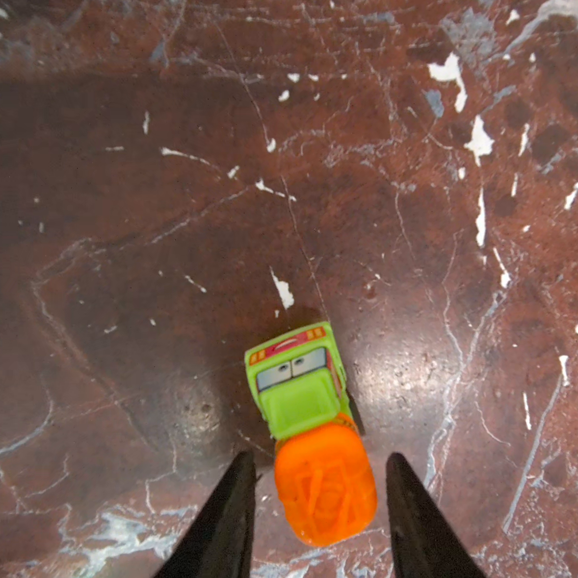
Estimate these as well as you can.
[request] will need to grip the orange drum, how wide is it
Give it in centimeters. Tell me briefly.
[reply] The orange drum has a width of 2.4 centimetres.
[request] Measure the width of the toy car from the image. Give it in centimeters. Tell me briefly.
[reply] The width across the toy car works out to 2.2 centimetres.
[request] Find the distance between the toy car and the camera. Give it in centimeters. Tell me briefly.
[reply] In this image, the depth of the toy car is roughly 9.1 centimetres.
